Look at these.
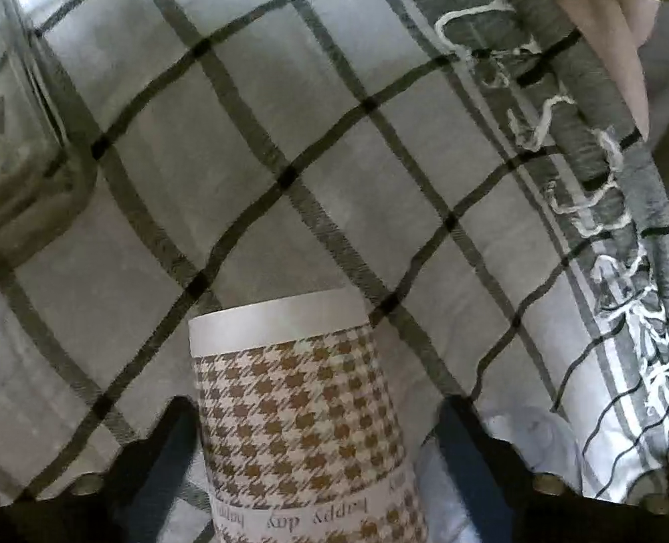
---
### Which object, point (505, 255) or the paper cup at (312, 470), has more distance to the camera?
point (505, 255)

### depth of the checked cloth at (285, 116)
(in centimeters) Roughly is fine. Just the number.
14

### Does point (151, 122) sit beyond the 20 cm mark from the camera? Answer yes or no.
no

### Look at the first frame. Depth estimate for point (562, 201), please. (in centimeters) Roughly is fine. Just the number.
20

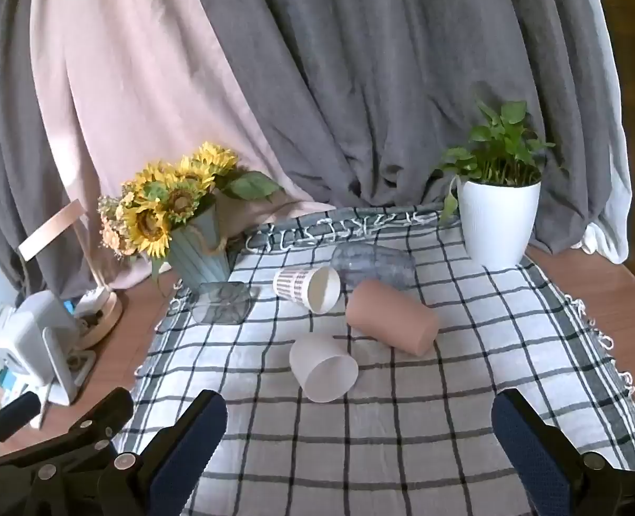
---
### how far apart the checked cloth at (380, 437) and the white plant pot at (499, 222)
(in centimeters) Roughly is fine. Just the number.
35

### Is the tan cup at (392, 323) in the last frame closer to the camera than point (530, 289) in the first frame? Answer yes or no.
no

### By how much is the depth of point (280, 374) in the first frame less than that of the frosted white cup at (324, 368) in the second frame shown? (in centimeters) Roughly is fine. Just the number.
24

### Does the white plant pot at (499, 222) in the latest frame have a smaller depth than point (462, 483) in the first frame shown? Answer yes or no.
no

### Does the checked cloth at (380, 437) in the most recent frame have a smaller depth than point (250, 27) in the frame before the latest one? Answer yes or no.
no

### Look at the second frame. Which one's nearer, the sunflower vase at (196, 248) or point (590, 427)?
point (590, 427)

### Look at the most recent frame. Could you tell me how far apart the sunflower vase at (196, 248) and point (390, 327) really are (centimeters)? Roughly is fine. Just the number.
37

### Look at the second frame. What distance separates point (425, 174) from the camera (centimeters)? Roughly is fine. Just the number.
57

